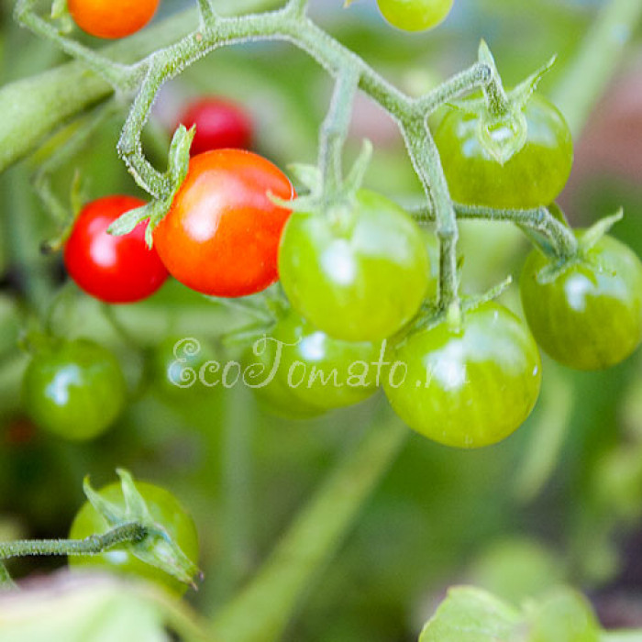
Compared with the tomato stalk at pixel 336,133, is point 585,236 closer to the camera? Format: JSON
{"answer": false}
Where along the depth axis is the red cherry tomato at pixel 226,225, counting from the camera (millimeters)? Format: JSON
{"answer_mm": 185}
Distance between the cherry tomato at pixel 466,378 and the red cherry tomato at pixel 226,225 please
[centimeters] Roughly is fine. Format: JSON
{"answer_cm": 4}
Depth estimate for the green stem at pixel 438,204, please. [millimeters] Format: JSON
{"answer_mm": 182}
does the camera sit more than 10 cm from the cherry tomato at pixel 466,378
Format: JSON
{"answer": true}
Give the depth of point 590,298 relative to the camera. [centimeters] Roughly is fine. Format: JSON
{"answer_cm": 21}
